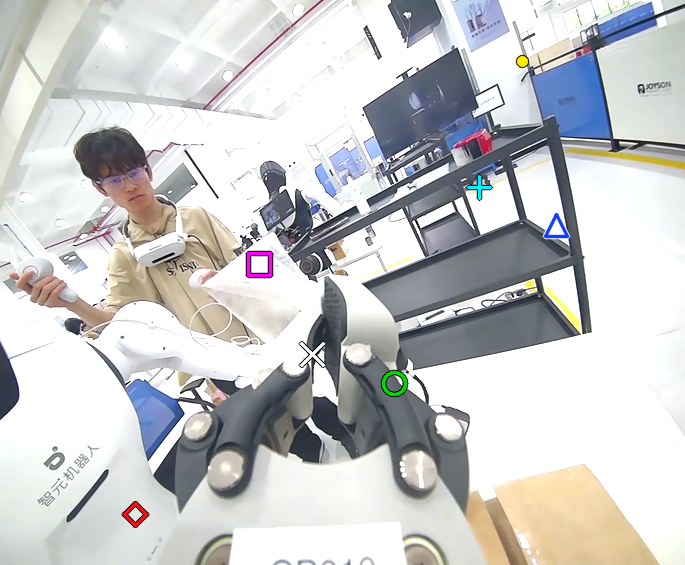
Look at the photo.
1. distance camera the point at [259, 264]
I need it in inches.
~5.4 inches
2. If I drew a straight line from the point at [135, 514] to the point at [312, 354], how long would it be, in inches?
~20.3 inches
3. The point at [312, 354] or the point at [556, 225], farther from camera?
the point at [556, 225]
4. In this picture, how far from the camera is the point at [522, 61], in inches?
~101.8 inches
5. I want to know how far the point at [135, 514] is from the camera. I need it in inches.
~14.4 inches
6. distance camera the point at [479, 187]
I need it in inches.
~121.2 inches
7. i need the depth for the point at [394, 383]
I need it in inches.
~3.0 inches
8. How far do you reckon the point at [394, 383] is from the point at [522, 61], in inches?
~163.2 inches
